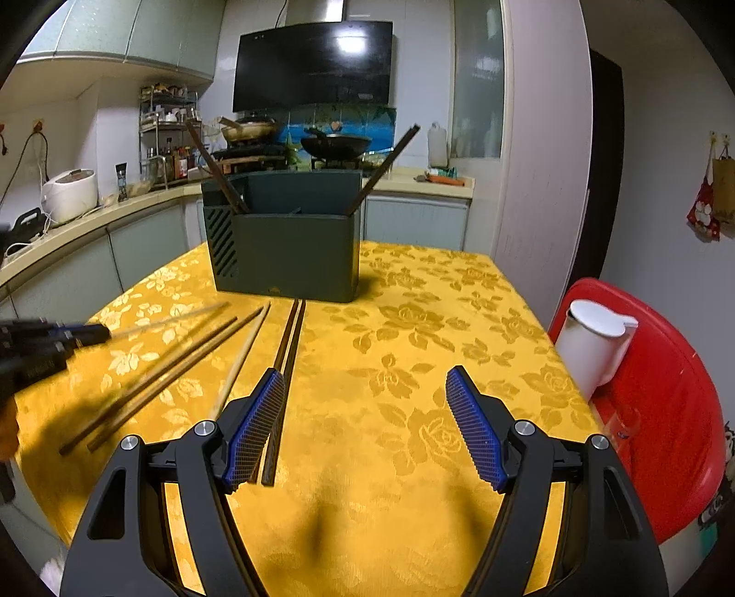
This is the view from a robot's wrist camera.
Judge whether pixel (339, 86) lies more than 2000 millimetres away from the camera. no
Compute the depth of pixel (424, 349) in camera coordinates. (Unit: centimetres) Close to 28.6 centimetres.
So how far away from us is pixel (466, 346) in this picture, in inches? The depth is 11.5 inches.
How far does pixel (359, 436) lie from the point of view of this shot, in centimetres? Maybe 19.0 centimetres.
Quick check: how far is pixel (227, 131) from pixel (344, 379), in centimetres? About 130.3 centimetres, straight-line.
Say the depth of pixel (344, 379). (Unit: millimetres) About 243 millimetres.
